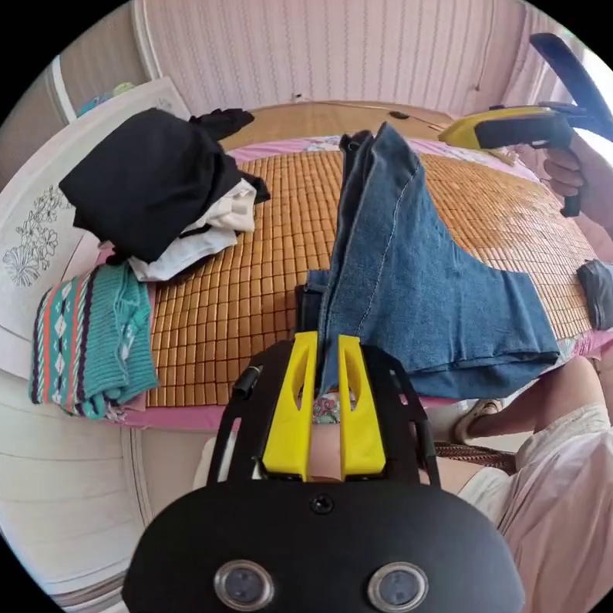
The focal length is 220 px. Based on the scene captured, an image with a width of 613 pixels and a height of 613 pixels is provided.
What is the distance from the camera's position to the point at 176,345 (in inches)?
20.25

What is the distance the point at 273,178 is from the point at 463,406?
4.993 ft

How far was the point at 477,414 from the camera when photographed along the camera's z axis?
83.9 cm

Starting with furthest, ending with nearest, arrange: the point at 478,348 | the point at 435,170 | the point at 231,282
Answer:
the point at 435,170 > the point at 231,282 > the point at 478,348

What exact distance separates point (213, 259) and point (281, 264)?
0.734ft

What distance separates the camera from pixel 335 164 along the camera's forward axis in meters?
0.857

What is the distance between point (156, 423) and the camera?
44.0cm

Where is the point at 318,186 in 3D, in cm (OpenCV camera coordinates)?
(3.5, -45.9, 77.0)

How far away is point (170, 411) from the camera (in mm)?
447

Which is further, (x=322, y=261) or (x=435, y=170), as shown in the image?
(x=435, y=170)

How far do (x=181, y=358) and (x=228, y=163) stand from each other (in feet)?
1.561

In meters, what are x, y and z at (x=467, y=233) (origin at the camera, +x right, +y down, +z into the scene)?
(0.564, -0.282, 0.621)

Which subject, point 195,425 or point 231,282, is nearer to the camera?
point 195,425

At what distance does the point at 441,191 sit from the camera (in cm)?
74.4

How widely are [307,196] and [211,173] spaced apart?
425mm

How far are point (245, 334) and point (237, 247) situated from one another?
0.294 metres

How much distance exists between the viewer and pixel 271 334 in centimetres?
49.8

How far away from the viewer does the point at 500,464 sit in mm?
361

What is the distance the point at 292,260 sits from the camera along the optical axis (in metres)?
0.595

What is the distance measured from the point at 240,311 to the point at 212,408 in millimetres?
243

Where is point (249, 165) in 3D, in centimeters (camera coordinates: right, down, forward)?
(-28.7, -68.7, 92.8)

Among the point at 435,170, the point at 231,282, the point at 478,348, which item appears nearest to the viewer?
the point at 478,348

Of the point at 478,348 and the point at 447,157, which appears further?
the point at 447,157
